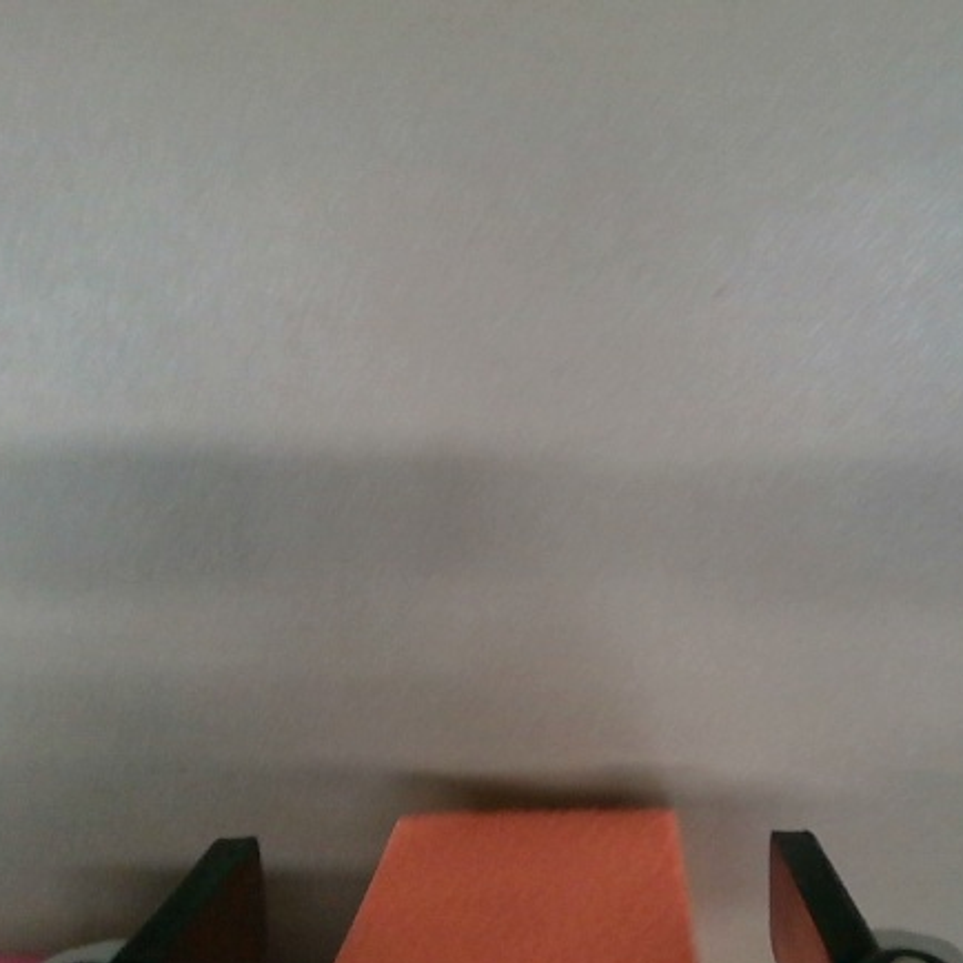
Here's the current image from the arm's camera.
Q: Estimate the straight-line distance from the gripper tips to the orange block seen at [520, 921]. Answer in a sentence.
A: Distance from the claw tips to the orange block seen at [520, 921] is estimated at 2 cm.
